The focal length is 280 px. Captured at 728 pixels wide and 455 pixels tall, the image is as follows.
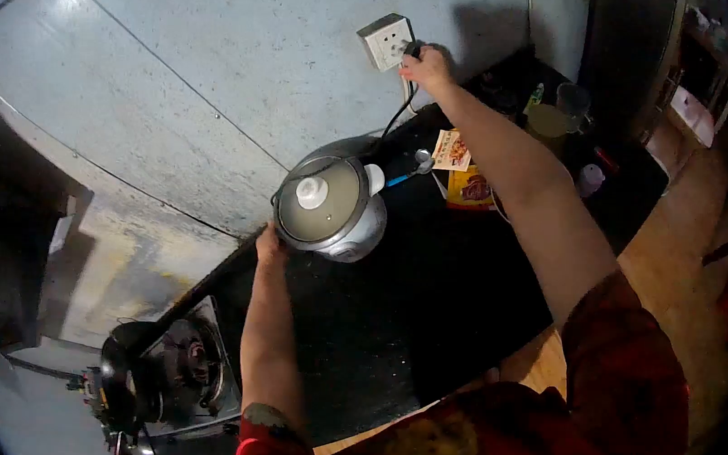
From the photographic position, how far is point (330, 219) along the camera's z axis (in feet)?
1.58

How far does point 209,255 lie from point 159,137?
40.0 centimetres

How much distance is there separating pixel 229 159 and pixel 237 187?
0.263ft

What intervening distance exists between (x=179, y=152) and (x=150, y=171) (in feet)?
0.24

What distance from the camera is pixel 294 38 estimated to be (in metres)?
0.37

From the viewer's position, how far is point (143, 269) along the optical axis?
574 mm

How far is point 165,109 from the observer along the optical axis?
0.34 meters

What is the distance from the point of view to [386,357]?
53.3cm

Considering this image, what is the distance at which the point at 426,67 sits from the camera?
1.148ft

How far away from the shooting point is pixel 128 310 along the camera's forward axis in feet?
2.08

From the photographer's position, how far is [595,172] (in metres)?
0.41

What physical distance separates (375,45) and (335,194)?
278 millimetres

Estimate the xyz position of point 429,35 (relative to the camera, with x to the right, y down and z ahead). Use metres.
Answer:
(0.138, -0.392, 0.463)

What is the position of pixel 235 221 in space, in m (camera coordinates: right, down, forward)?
(-0.319, -0.012, 0.644)

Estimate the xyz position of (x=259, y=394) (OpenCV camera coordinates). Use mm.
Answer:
(-117, 192, 261)

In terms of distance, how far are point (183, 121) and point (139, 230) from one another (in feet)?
0.97

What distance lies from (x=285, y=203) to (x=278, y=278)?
16.1 cm

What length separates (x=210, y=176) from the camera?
19.83 inches
